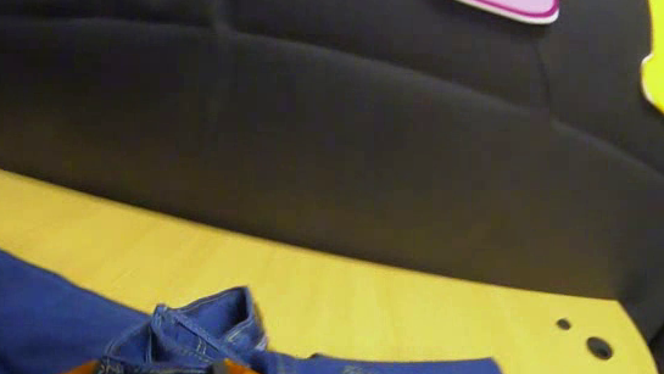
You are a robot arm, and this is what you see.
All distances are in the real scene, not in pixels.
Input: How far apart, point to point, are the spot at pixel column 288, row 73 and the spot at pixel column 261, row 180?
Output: 14.0 cm.
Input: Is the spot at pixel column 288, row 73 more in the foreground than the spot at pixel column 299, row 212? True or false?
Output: True.
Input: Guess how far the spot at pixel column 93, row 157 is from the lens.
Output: 41.5 cm.
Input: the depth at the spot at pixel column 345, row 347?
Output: 31.8 cm.
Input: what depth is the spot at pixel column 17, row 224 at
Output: 33.3 cm.
